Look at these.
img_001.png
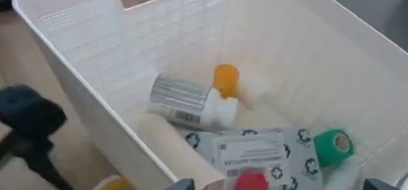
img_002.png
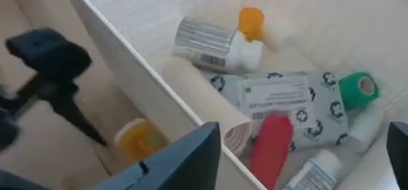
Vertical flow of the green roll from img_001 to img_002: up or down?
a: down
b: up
b
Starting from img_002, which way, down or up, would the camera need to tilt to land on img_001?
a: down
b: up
b
